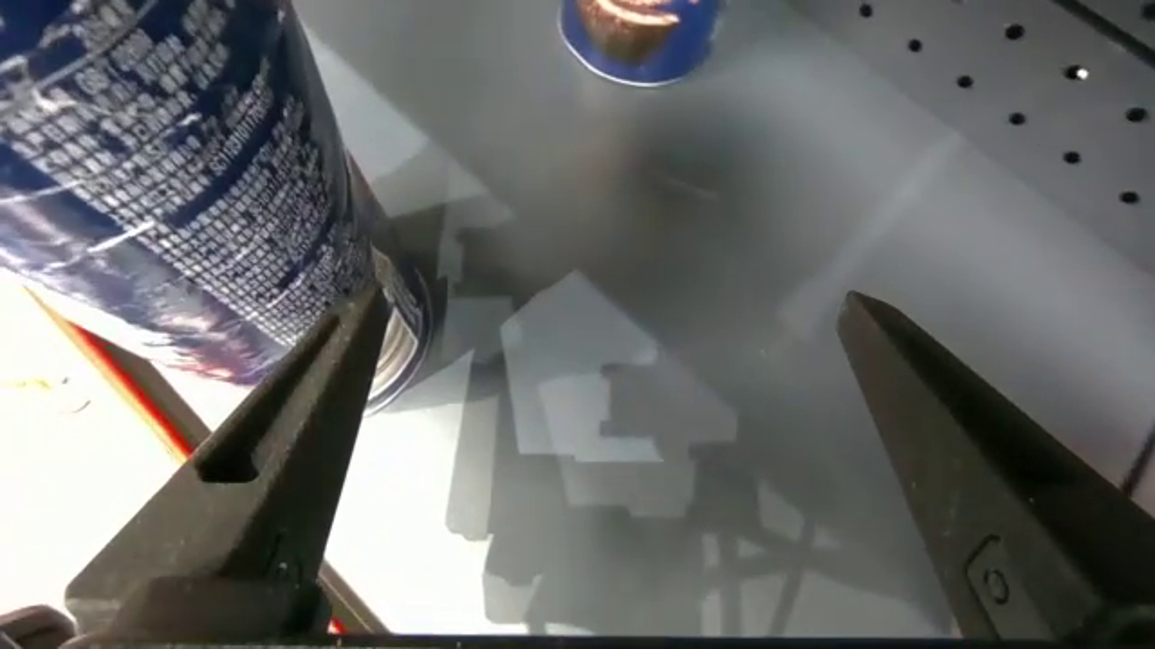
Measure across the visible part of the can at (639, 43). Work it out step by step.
Actual size ≈ 5.8 cm
Edge pixels: (567, 43), (710, 43)
Apparent size = 710 - 567 = 143 px
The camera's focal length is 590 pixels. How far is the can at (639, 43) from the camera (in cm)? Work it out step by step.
Distance = focal length · actual size / apparent size = 590 · 5.8 / 143 = 23.9 cm
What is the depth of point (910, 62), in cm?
24.4
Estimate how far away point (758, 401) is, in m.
0.208
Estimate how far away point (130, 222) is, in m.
0.080
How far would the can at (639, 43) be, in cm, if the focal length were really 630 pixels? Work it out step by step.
Distance = focal length · actual size / apparent size = 630 · 5.8 / 143 = 25.6 cm
